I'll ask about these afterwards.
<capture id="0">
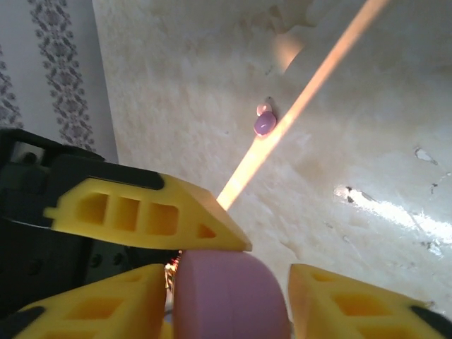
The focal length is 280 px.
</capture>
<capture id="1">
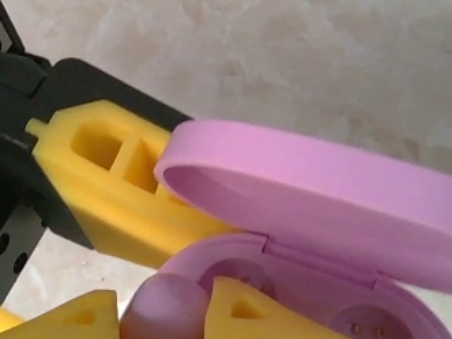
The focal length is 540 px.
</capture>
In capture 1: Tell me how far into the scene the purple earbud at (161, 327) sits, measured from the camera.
roughly 3.2 in
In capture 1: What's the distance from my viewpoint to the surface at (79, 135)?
roughly 4.5 in
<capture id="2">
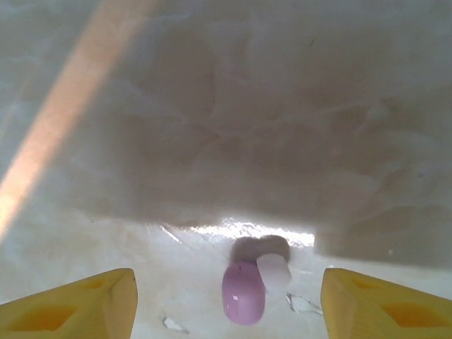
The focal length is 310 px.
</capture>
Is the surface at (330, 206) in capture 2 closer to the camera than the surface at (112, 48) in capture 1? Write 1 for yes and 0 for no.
1
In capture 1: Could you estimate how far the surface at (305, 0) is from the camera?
roughly 15.6 in
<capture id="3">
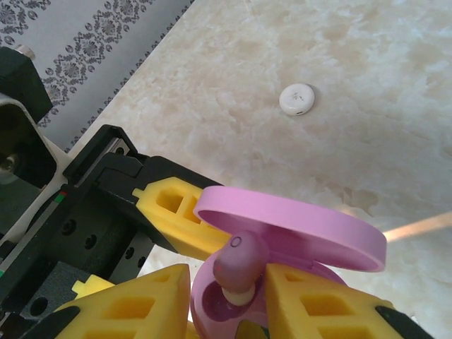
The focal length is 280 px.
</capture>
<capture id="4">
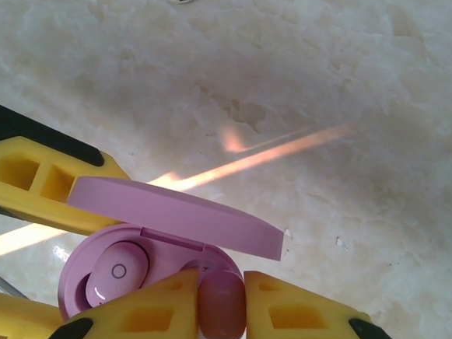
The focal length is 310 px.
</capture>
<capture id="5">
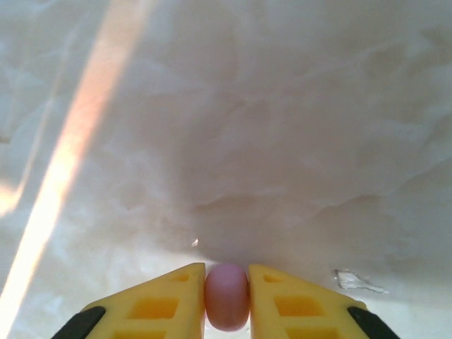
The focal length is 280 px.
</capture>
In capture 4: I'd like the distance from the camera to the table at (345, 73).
roughly 12.9 in
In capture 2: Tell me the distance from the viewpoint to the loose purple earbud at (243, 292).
roughly 3.9 in
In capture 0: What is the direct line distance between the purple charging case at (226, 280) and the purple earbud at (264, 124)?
roughly 6.7 in
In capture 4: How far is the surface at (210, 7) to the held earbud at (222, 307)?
roughly 13.3 in
